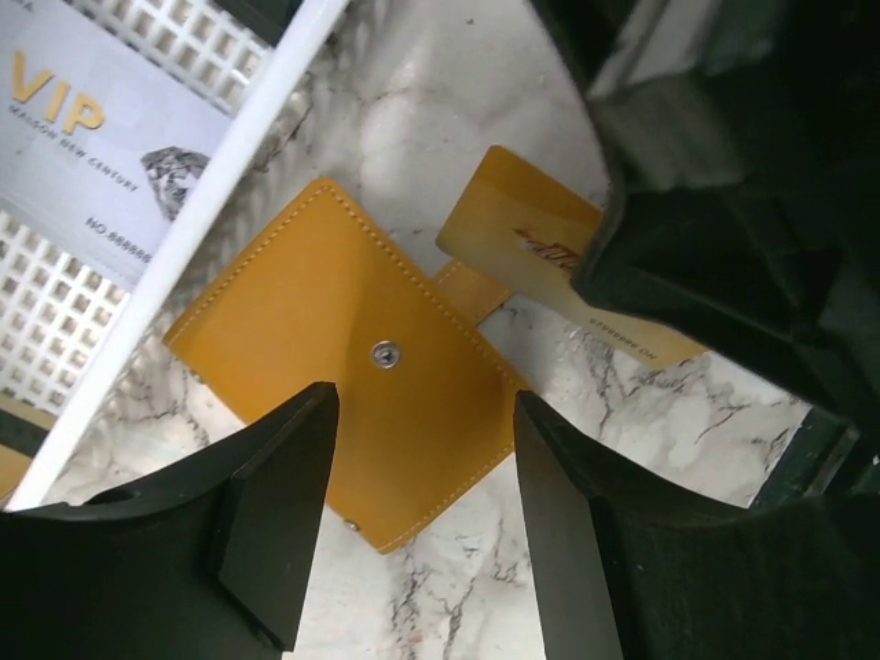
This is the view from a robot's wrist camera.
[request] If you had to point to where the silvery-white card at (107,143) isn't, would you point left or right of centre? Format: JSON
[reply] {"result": "right"}
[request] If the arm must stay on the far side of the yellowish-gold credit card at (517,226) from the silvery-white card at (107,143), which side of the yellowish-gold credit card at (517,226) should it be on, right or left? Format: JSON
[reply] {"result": "right"}
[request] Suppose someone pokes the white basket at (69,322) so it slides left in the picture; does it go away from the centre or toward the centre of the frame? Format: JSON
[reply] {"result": "away from the centre"}
